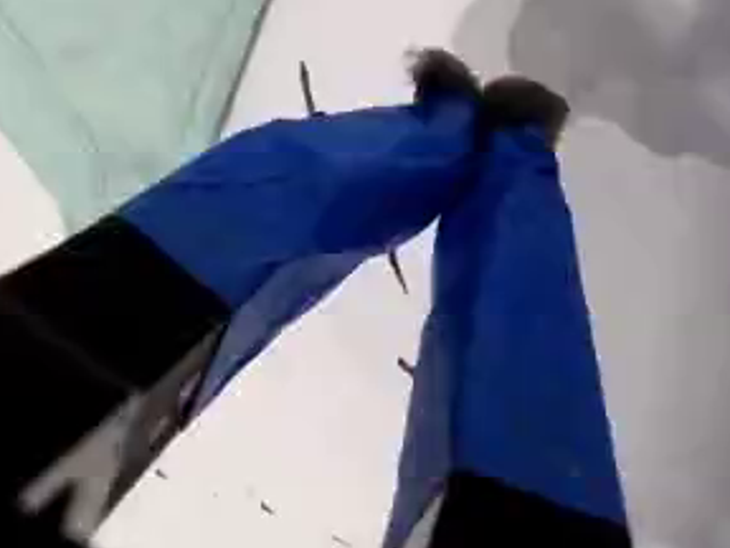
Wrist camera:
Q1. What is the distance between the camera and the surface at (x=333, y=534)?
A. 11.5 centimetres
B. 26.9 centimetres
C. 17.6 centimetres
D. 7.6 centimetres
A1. B. 26.9 centimetres

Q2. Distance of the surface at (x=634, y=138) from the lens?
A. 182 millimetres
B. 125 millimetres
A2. A. 182 millimetres

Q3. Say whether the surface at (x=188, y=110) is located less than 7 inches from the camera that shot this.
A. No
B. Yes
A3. A. No

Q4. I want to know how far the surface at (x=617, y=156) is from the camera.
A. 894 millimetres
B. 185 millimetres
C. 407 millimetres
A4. B. 185 millimetres

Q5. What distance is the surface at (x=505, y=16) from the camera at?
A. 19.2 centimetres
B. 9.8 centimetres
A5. A. 19.2 centimetres

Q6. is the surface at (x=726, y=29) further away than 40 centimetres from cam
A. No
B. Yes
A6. A. No

